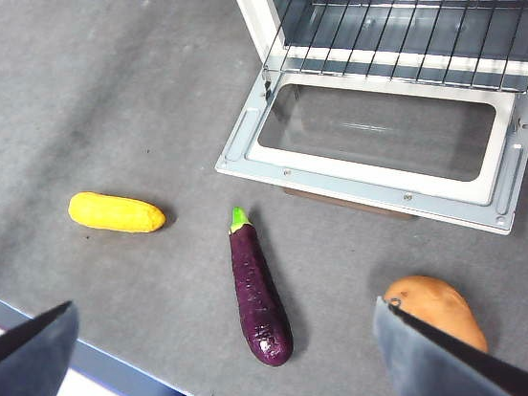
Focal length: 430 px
the eggplant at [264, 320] offset from the jaw tips along pointing direction: 23.0 centimeters.
left or right from the gripper to the rack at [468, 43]: Right.
the eggplant lateral side vs the fingertips: Right.
